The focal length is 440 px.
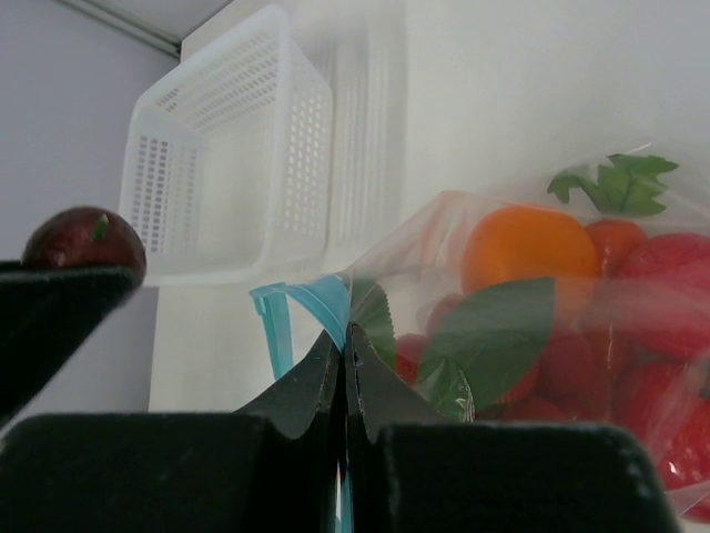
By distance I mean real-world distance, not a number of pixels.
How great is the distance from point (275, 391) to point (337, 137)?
0.429m

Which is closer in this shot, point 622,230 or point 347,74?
point 622,230

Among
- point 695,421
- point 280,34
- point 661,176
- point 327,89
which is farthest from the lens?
point 327,89

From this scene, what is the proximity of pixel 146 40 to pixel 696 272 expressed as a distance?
35.73 inches

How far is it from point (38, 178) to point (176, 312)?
0.300 metres

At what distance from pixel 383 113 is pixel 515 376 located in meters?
0.304

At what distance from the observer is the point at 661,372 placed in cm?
22.0

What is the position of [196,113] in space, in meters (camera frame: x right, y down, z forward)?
(-0.224, -0.222, 0.614)

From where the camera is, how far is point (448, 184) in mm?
379

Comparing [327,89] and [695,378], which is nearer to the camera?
[695,378]

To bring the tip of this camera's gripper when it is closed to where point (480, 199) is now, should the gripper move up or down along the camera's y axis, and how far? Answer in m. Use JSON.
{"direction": "up", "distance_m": 0.078}

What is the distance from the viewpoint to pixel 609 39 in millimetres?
305

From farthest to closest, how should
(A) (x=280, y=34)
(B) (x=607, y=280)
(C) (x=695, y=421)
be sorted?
1. (A) (x=280, y=34)
2. (B) (x=607, y=280)
3. (C) (x=695, y=421)

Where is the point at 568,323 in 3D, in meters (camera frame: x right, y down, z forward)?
(0.118, 0.029, 0.239)

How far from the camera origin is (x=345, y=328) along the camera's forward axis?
0.422ft

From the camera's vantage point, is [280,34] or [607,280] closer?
[607,280]

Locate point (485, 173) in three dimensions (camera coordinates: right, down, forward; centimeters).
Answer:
(10.7, -7.9, 35.7)

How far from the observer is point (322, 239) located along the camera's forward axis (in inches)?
18.10

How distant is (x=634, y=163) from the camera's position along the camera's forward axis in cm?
28.5

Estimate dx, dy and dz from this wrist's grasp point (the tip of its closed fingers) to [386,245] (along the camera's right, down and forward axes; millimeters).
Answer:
(34, -43, 263)

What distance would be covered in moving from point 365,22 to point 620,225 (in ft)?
1.161

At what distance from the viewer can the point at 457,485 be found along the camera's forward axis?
0.101 ft

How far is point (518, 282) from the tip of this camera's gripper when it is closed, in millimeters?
138

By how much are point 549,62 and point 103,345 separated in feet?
2.486

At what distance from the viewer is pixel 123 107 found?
0.766 m

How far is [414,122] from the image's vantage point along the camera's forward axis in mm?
412

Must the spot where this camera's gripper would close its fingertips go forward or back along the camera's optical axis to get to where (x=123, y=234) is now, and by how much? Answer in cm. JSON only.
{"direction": "forward", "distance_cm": 7.0}
